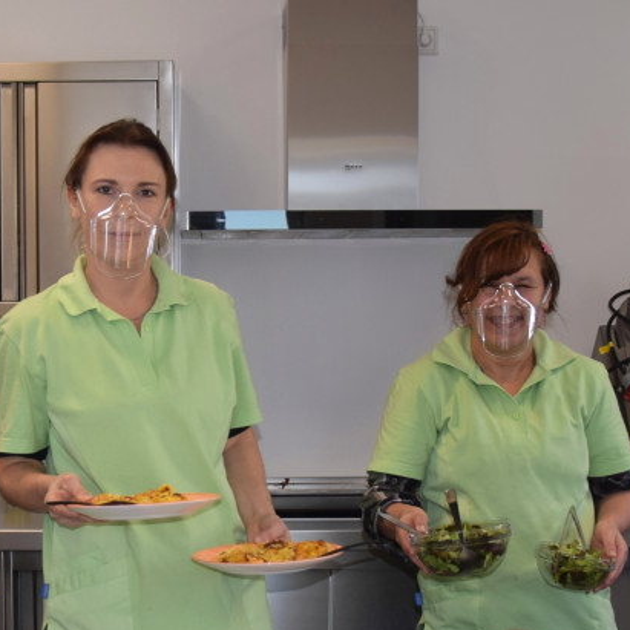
Q1. If I'm looking through this camera, how far away is the white plate of food seen at column 143, row 506?
1. 11 feet
2. 16 feet
3. 22 feet
A1. 1

Q2. If I'm looking through this camera, how far away is the woman in green polo shirt seen at column 129, row 434?
1. 12 feet
2. 6 feet
3. 3 feet
A2. 1

Q3. If I'm looking through this camera, how far away is the spot at pixel column 563, row 382?
1. 13 feet
2. 23 feet
A3. 1

Q4. If I'm looking through this camera, how far away is the spot at pixel column 607, row 506?
1. 47 feet
2. 25 feet
3. 13 feet
4. 7 feet
A4. 3

Q5. If I'm looking through this camera, how far away is the spot at pixel column 86, row 413?
1. 20 feet
2. 12 feet
3. 7 feet
A5. 2

Q6. If I'm looking through this camera, how far away is the spot at pixel column 512, row 419?
1. 13 feet
2. 6 feet
A6. 1

Q7. The woman in green polo shirt seen at column 129, row 434 and the white plate of food seen at column 143, row 506: distance?
1. 7 feet
2. 1 foot
3. 4 feet
4. 2 feet
A7. 2

Q8. What's the distance between the spot at pixel column 607, row 506 and the spot at pixel column 86, row 413?
1. 7 feet
2. 12 feet
3. 4 feet
A8. 3

